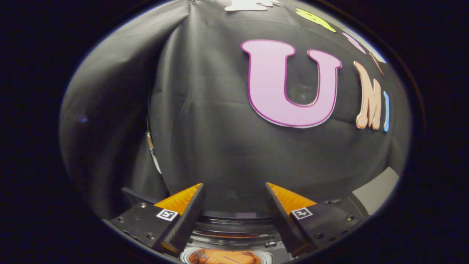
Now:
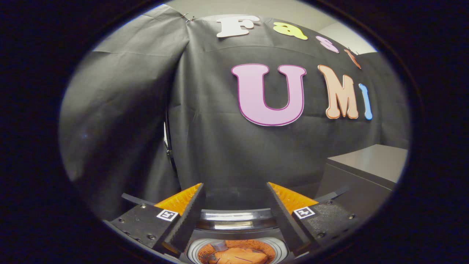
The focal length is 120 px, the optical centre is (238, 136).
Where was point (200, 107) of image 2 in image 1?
[194, 94]
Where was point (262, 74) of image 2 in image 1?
[286, 55]
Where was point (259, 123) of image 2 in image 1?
[273, 121]
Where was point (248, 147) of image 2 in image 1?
[254, 151]
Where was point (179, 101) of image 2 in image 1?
[161, 87]
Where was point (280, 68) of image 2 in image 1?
[310, 52]
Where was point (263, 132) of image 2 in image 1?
[277, 133]
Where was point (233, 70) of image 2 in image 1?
[244, 45]
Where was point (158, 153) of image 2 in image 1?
[140, 152]
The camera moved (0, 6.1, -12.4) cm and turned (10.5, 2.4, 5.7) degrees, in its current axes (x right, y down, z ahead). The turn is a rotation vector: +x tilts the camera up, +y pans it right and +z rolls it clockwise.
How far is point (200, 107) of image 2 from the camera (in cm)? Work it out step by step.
Same point in image 1: (194, 94)
Lens distortion: too large to triangulate
Depth ≈ 43.5 cm
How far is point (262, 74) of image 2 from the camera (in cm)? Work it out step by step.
Same point in image 1: (286, 55)
Lens distortion: too large to triangulate
Depth ≈ 39.7 cm
